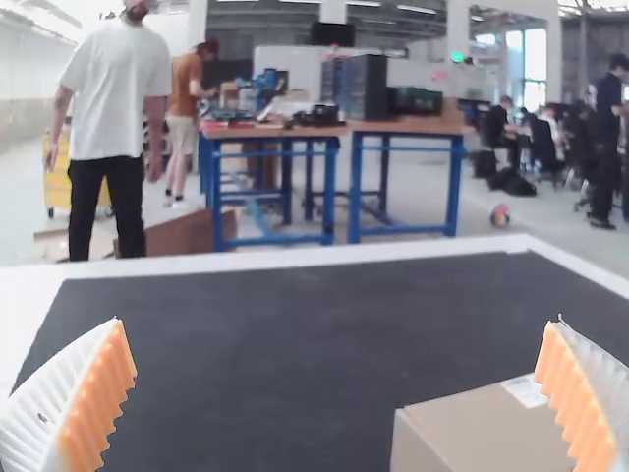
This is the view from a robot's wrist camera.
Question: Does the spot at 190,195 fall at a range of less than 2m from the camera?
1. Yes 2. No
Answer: 2

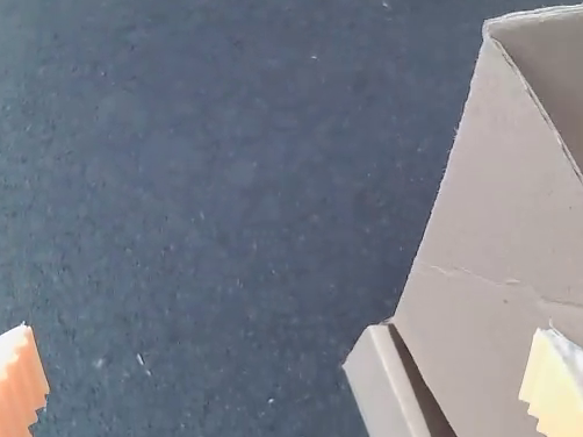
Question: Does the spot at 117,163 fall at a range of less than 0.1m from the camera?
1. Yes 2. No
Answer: 2

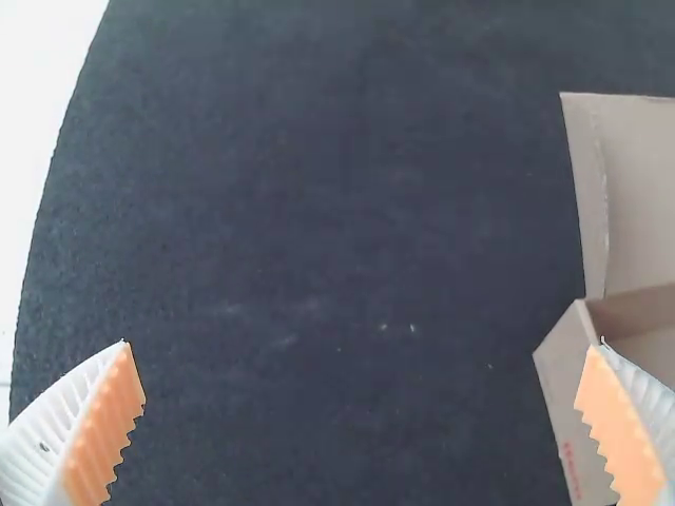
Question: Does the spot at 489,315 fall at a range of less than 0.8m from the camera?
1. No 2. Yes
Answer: 2

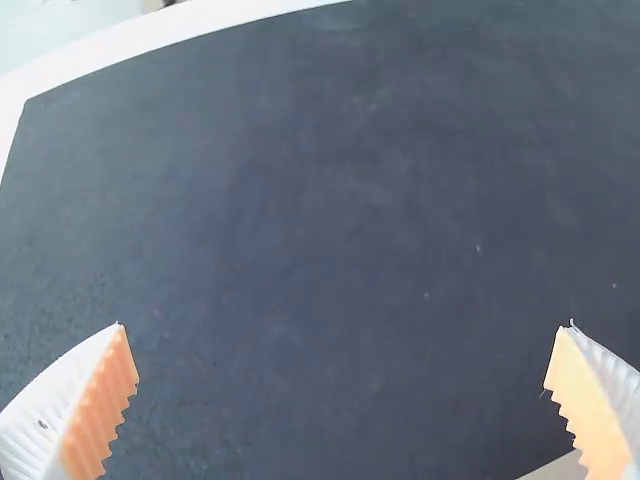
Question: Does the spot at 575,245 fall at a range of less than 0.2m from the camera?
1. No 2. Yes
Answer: 1

